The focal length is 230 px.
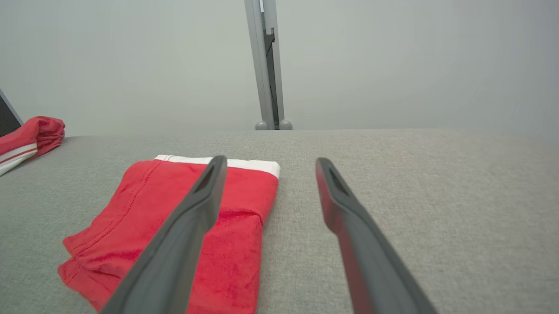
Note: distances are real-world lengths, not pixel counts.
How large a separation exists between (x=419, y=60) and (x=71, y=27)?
97.0 centimetres

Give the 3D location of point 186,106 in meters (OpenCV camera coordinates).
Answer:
(-0.295, -0.160, 0.708)

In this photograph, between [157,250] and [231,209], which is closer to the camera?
[157,250]

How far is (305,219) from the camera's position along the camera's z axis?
221 millimetres

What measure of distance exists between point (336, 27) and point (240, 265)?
57.3 centimetres

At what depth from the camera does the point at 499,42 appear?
20.01 inches

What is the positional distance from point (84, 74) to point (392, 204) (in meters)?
0.929

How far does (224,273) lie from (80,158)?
38.1 centimetres

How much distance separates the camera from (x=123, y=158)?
0.355 m

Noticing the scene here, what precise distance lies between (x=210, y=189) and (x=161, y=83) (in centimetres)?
71.7

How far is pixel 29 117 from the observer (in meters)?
0.814

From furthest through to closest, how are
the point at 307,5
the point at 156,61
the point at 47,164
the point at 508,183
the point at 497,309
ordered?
the point at 156,61 → the point at 307,5 → the point at 47,164 → the point at 508,183 → the point at 497,309

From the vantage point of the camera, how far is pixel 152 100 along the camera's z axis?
0.710m

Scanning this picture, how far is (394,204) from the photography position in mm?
228

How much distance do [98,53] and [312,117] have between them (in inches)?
26.63

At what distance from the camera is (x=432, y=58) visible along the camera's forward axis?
0.551 metres

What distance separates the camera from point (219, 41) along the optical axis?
0.589 meters

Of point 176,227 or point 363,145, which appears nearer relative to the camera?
point 176,227

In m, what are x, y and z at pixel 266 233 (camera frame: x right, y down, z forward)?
(-0.012, 0.070, 0.210)

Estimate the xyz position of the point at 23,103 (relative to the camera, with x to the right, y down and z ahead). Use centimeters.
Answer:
(-97.3, -20.1, 78.6)

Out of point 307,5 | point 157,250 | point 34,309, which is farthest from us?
point 307,5

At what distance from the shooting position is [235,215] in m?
0.191

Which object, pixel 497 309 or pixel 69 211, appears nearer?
pixel 497 309
